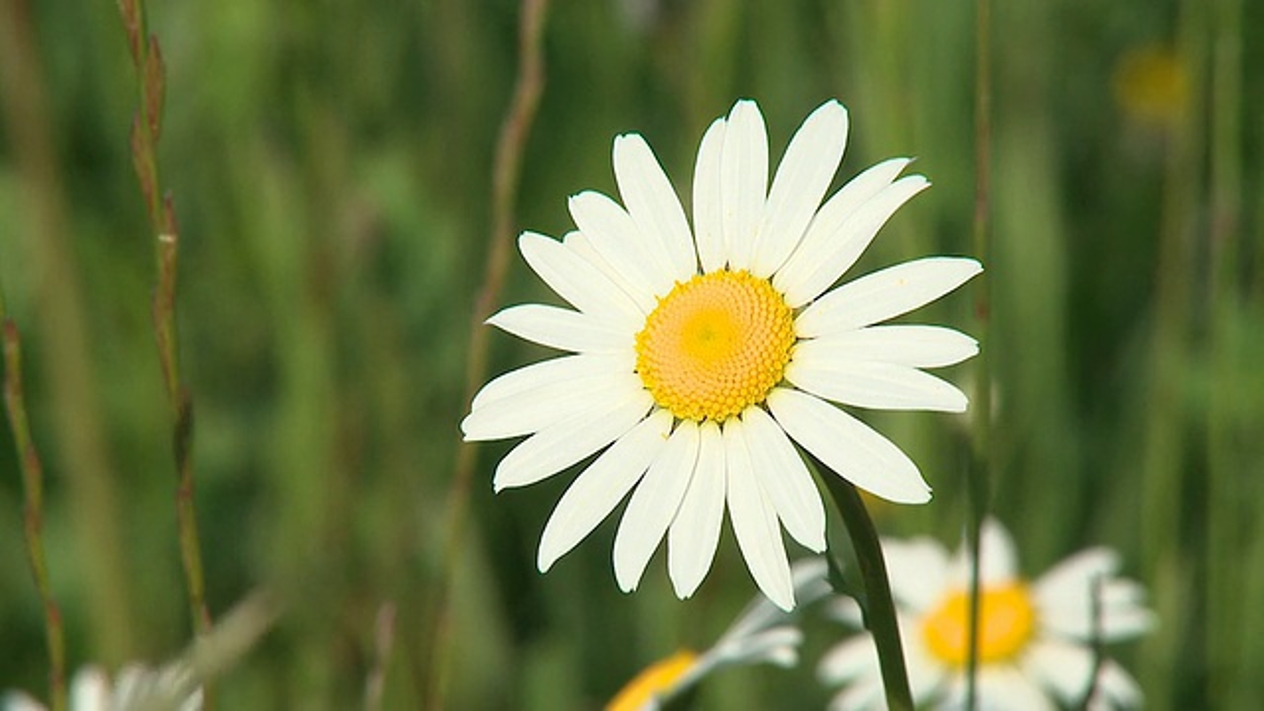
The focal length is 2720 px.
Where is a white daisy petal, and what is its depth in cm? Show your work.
Pixel: (883, 295)
Opposite edges: (794, 326), (978, 263)
Size in the image = √((978 − 794)² + (326 − 263)²) = 194 px
Physical size ≈ 1.7 cm
Depth = focal length × physical size ÷ size in the image = 2720 × 1.7 ÷ 194 = 23.8 cm
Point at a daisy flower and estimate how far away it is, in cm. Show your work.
Pixel: (719, 354)
Opposite edges: (538, 563), (905, 160)
Size in the image = √((905 − 538)² + (563 − 160)²) = 545 px
Physical size ≈ 4.9 cm
Depth = focal length × physical size ÷ size in the image = 2720 × 4.9 ÷ 545 = 24.5 cm
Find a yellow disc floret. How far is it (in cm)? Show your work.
Pixel: (715, 344)
Opposite edges: (650, 392), (781, 297)
Size in the image = √((781 − 650)² + (392 − 297)²) = 162 px
Physical size ≈ 1.5 cm
Depth = focal length × physical size ÷ size in the image = 2720 × 1.5 ÷ 162 = 25.2 cm
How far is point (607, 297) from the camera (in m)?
0.253
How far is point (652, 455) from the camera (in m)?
0.242
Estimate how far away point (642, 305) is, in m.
0.252
